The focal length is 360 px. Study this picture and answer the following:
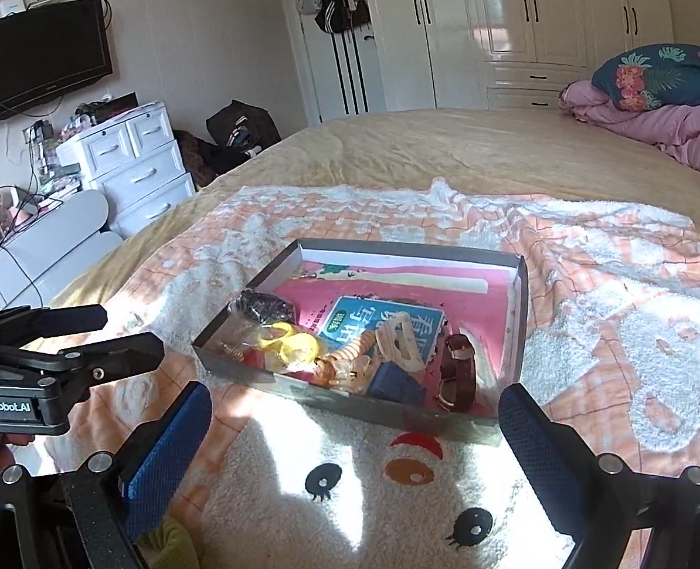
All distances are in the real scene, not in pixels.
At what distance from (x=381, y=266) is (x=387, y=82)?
2519 mm

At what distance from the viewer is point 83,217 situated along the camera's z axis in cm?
111.9

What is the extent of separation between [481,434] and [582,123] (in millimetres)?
1548

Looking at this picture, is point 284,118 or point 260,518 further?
point 284,118

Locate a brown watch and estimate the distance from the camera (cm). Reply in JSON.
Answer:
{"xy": [459, 369], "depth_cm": 23.3}

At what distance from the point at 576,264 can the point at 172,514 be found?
19.71 inches

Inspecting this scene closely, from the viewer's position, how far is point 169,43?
168.1 cm

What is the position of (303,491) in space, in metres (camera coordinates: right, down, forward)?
(-0.035, 0.153, 0.234)

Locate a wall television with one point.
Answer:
[39, 55]

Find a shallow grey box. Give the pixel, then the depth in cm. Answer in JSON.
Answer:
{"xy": [335, 401], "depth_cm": 27.8}

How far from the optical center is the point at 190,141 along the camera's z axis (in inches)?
67.41

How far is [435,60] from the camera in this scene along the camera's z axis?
2231 millimetres

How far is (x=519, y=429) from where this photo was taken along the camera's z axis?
9.1cm

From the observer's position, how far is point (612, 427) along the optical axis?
0.21 m

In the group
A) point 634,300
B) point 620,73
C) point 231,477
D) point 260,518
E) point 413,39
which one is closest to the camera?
point 260,518

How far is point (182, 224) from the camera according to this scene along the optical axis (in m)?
0.74

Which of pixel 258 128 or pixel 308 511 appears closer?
pixel 308 511

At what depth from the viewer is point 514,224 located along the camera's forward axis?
18.54 inches

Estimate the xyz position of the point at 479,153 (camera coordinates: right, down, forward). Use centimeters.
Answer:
(34.5, -35.0, 87.2)

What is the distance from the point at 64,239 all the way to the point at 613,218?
1624 millimetres
